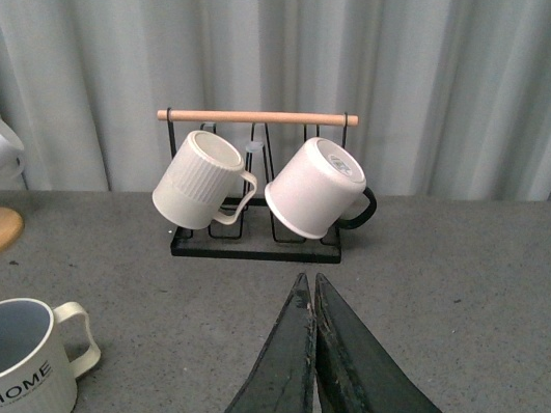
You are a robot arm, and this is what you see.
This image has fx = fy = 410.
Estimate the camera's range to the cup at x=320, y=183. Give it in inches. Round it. It's roughly 18in from the lens.
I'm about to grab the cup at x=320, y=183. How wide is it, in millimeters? I'd estimate 113mm.
